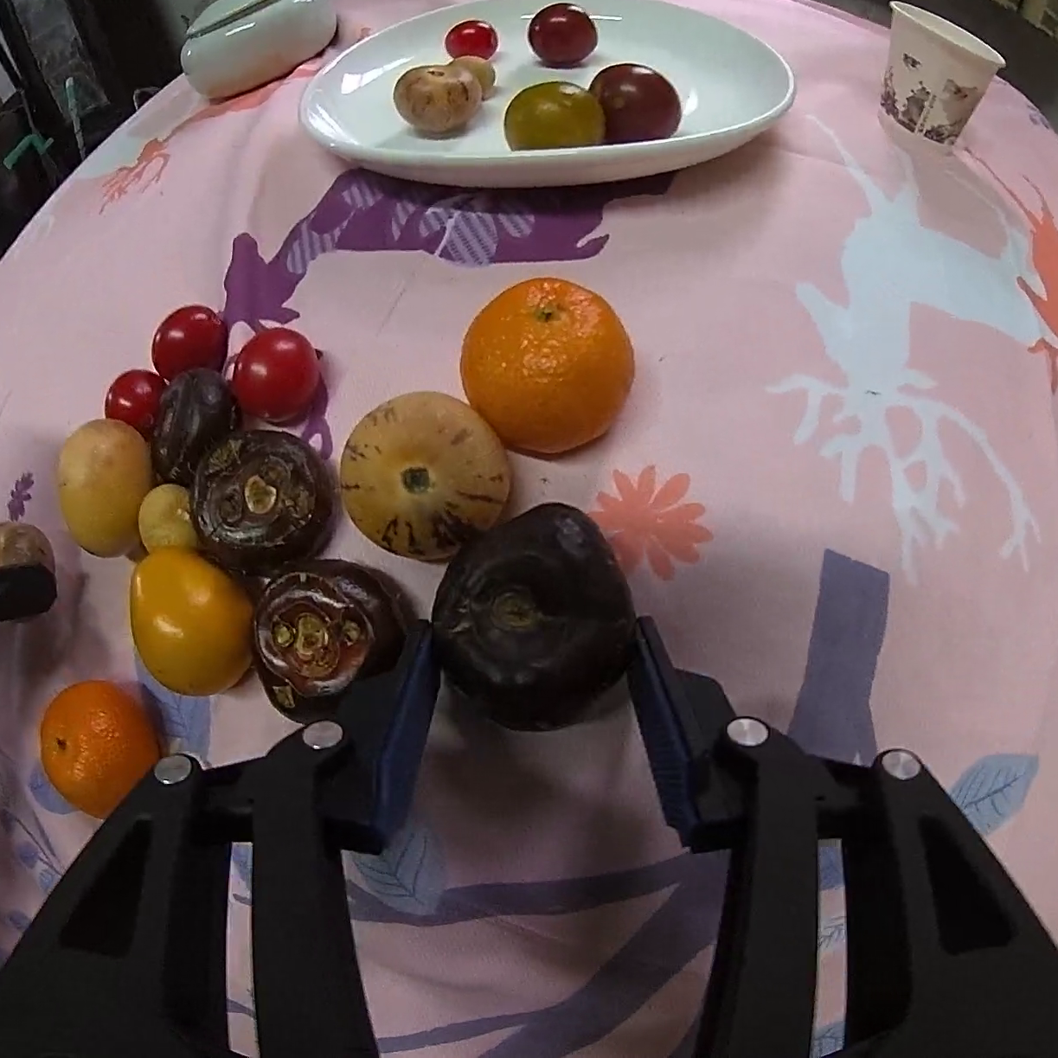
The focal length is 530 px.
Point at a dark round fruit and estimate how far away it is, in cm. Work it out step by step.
Position in the image: (532, 603)
Opposite edges: (488, 530), (581, 719)
Size in pixels = √((581 - 488)² + (719 - 530)²) = 211 px
Actual size ≈ 4.6 cm
Distance from the camera = focal length · actual size / size in pixels = 530 · 4.6 / 211 = 11.6 cm
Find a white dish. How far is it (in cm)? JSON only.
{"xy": [734, 83], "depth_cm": 20.7}
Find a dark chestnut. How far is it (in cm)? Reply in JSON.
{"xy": [330, 622], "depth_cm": 11.7}
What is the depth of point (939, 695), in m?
0.113
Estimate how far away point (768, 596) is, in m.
0.130
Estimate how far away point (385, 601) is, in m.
0.123
